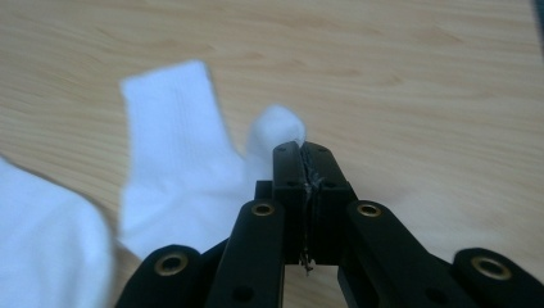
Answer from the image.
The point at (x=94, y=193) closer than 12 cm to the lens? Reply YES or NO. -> NO
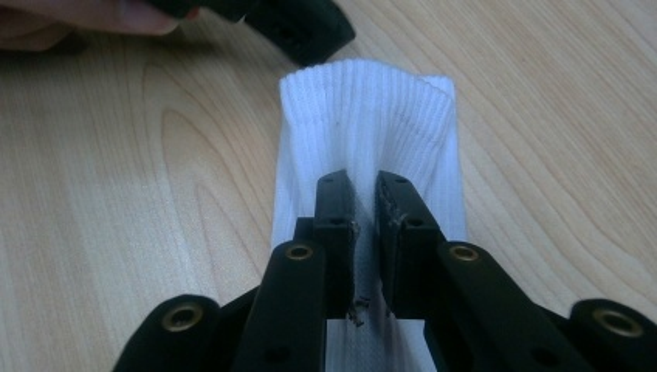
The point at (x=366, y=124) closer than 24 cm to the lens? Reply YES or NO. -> YES
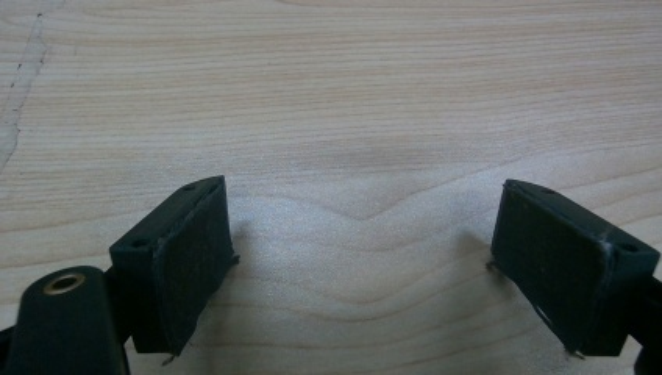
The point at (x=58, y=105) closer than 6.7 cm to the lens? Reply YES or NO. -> NO
